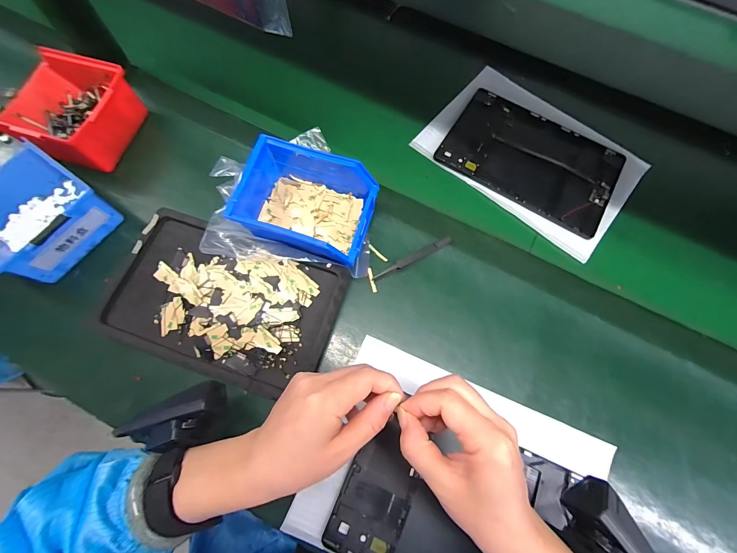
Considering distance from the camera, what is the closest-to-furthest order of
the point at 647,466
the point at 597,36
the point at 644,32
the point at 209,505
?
the point at 209,505 < the point at 647,466 < the point at 597,36 < the point at 644,32

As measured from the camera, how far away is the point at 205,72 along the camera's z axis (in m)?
0.60

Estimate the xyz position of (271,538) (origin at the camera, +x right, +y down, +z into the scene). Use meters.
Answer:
(-0.119, 0.324, 0.389)

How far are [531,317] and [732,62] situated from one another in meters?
0.73

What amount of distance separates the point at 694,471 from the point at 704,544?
6.3 centimetres

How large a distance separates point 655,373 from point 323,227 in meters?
0.42

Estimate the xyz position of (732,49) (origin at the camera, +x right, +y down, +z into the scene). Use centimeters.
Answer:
(69.9, -43.6, 60.0)

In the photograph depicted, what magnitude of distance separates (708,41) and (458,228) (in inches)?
27.72

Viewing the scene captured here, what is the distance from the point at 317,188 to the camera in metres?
0.40

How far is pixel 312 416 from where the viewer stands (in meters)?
0.20

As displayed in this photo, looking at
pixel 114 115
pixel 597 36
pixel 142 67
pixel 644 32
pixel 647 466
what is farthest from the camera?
pixel 644 32

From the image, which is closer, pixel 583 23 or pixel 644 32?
pixel 583 23

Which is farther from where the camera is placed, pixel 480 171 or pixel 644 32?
pixel 644 32

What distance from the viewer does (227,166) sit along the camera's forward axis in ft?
1.21

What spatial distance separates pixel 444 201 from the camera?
16.81 inches

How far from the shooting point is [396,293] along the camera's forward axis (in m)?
0.38

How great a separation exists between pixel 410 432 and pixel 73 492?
0.808ft

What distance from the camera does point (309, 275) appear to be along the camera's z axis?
0.37 m

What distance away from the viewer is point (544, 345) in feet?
1.20

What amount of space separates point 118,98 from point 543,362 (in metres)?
0.64

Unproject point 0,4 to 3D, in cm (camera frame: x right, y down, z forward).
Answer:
(-69.0, -51.1, 59.2)

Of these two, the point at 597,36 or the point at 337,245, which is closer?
the point at 337,245

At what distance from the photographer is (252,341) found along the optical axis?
1.125 ft
